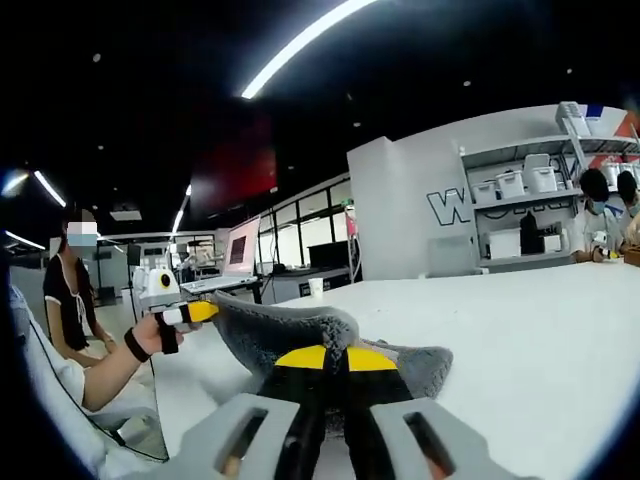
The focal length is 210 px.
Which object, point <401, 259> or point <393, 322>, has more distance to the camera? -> point <401, 259>
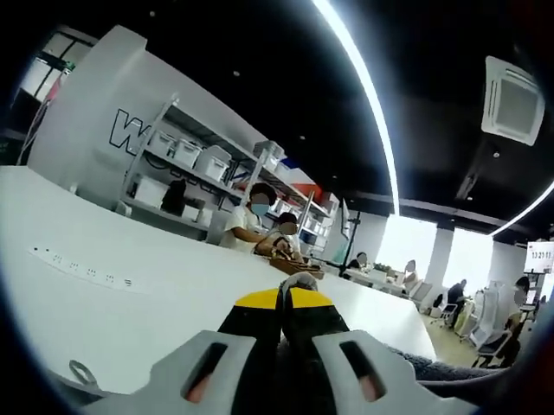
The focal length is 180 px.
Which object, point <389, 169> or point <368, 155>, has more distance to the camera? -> point <368, 155>
